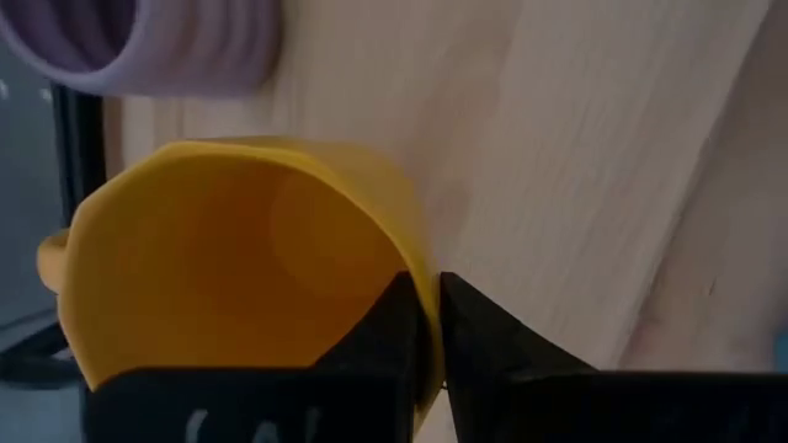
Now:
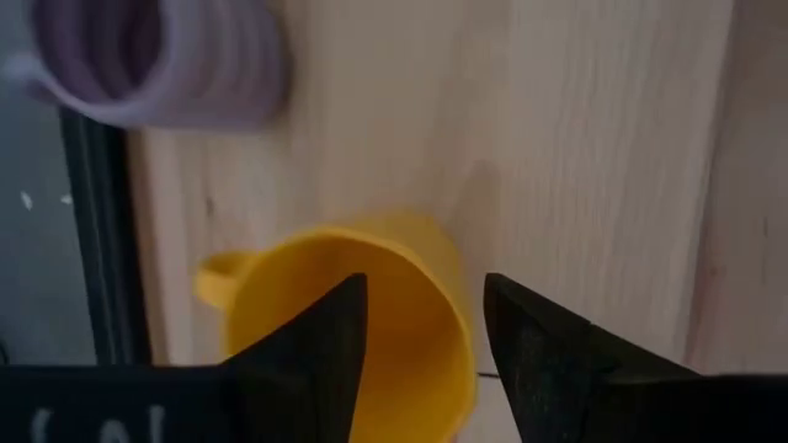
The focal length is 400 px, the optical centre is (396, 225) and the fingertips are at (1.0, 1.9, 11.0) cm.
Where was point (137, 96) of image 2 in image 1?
[115, 59]
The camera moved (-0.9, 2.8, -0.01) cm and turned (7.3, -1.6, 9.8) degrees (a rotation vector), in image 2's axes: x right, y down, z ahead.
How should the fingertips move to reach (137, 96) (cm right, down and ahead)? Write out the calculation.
Same point in image 1: (115, 59)
Lens distortion: small
Without the rotation = (115, 59) rotated by (-7.3, 1.6, -9.8) degrees = (122, 164)
Parallax in y = 164 - 96 = 68 px
Pixels from centre = 164 - 225 = -61 px
Depth = (focal length · move down - pixels from centre · move ahead) / parallax = (400 · 2.8 - (-61) · (-0.01)) / 68 = (1120 - 0.61) / 68 = 1119.39 / 68 = 16.5 cm
Right of the camera ≈ -10.9 cm
Down from the camera ≈ -5.4 cm
Offset = (right, down, depth) - fingertips = (-10.9, -5.4, 16.5) - (1.0, 1.9, 11.0) = (-11.9, -7.3, 5.5) cm
Would closing now pinch that exact spot? no
